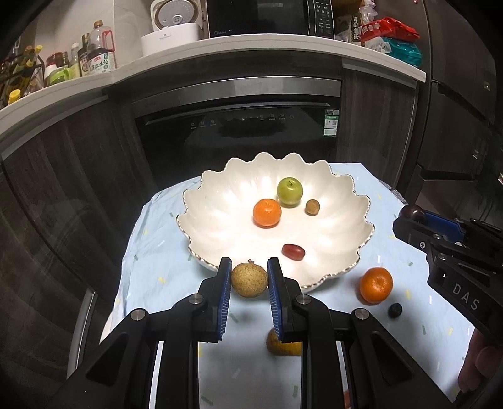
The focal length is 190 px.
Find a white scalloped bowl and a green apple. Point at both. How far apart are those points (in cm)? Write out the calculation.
White scalloped bowl: at (217, 223), depth ≈ 31.7 cm
Green apple: at (289, 191), depth ≈ 32.0 cm
Offset in the image plane ≈ 13.1 cm
Depth offset = 32.0 − 31.7 = 0.3 cm
Straight-line distance = √(offset in the image plane² + depth offset²) = √(13.1² + 0.3²) = 13.1 cm
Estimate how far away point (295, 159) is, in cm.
36.4
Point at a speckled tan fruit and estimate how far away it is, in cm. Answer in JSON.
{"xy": [248, 277], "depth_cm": 10.1}
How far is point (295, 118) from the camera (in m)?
0.473
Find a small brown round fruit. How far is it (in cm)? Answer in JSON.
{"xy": [313, 205], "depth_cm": 31.2}
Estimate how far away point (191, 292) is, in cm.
23.7
